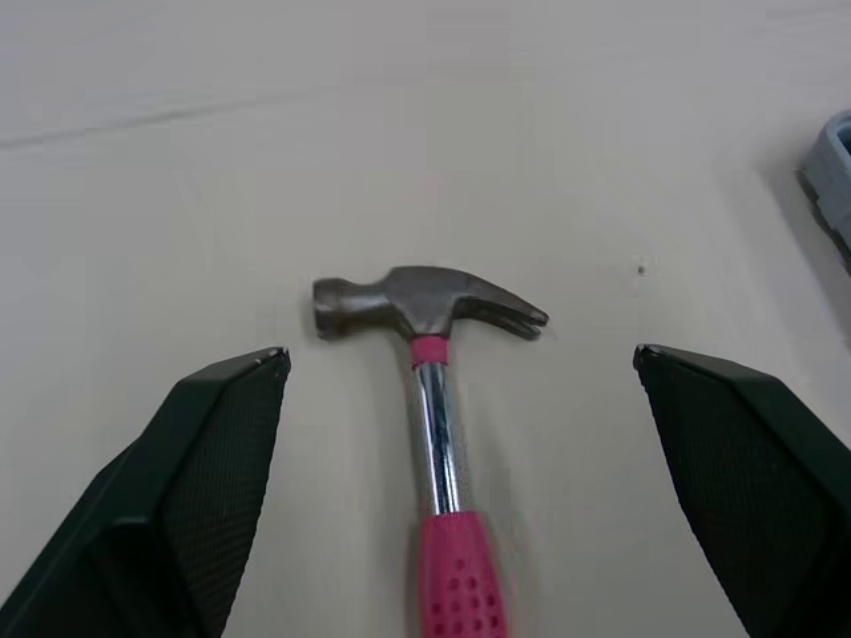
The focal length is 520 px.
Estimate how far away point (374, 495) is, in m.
0.15
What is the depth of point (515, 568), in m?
0.14
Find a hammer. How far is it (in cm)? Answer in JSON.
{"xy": [418, 302], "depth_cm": 16.4}
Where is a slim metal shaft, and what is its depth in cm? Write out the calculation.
Location: (444, 481)
Edges: (431, 364), (447, 512)
Apparent size = sqrt((447 - 431)**2 + (512 - 364)**2) = 149 px
True size ~ 4.2 cm
Depth = focal length * true size / apparent size = 520 * 4.2 / 149 = 14.7 cm
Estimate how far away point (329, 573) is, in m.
0.13
